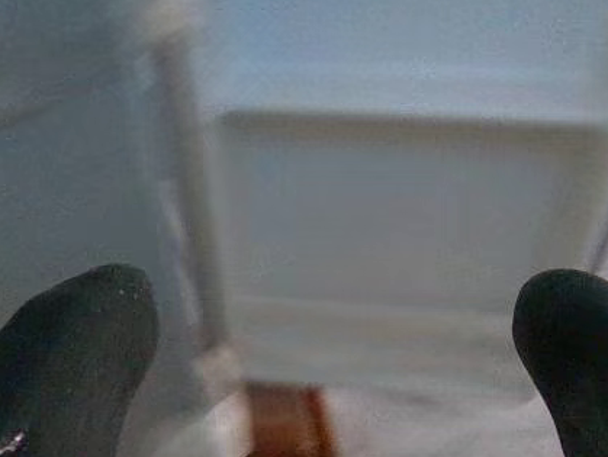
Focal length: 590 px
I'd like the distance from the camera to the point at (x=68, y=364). About 70 mm
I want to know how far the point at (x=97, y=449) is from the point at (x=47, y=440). About 14 mm
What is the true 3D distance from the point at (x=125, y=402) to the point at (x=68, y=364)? About 18 mm
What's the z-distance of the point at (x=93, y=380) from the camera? About 76 mm
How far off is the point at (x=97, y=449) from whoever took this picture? About 76 mm
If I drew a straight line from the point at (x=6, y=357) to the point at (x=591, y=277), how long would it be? About 82 mm
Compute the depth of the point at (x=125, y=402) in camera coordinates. About 86 mm
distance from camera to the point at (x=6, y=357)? About 68 mm
